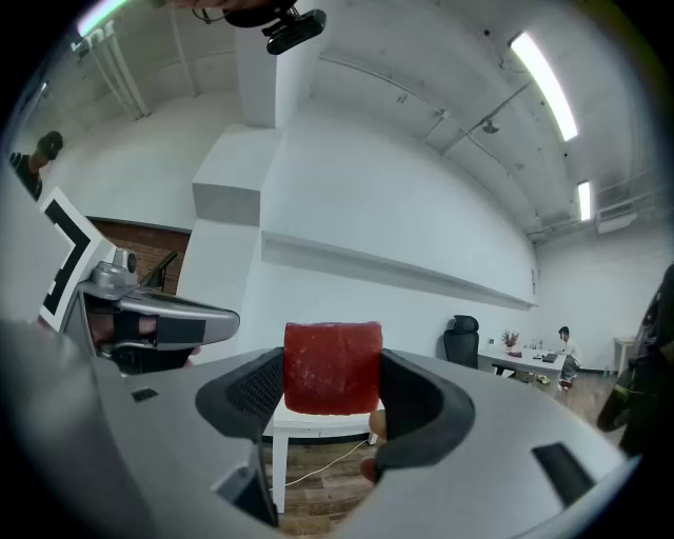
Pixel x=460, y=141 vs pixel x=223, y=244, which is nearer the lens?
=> Pixel x=223, y=244
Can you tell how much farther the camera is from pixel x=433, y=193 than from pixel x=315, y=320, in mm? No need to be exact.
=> Approx. 274 mm
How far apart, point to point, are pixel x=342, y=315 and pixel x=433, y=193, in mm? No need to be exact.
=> Approx. 1343 mm
